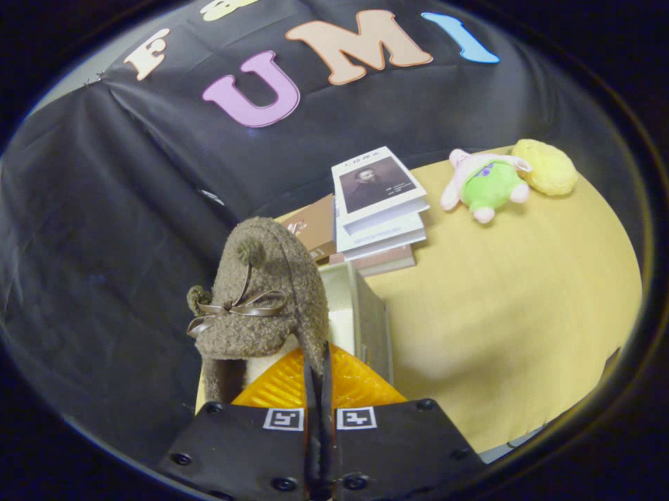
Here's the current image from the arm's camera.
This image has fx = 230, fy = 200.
Please tell me the depth of the surface at (393, 131) as seen from the camera. Answer in inches.
Answer:
26.0 inches, roughly.
What distance separates the surface at (224, 407) from the camera in inches?
Answer:
Roughly 2.4 inches.
how far apart the brown woolly shoe @ (262, 293) and the surface at (395, 175)
Answer in inches. It may not be in the frame, in which case answer can't see it.
Answer:
~16.6 inches
